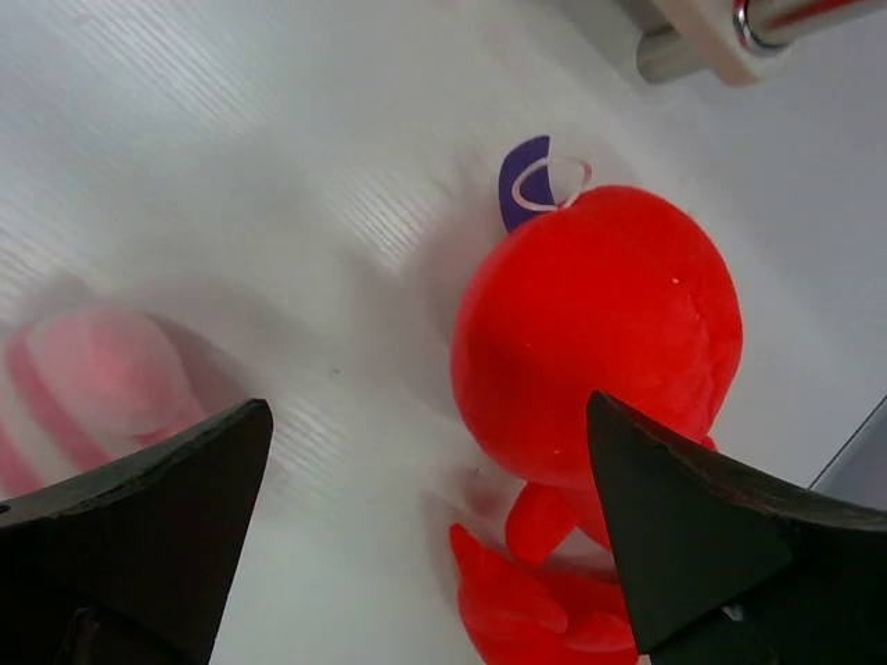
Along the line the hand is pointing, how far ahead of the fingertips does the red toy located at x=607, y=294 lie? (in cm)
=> The red toy located at x=607, y=294 is 4.1 centimetres ahead.
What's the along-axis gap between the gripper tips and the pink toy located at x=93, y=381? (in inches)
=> 0.6 inches.
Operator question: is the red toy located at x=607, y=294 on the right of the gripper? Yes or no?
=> yes
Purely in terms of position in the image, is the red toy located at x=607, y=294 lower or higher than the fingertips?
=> In the image, the red toy located at x=607, y=294 appears higher than the fingertips.
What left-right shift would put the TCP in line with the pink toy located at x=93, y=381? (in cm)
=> Close to 10.3 centimetres left.
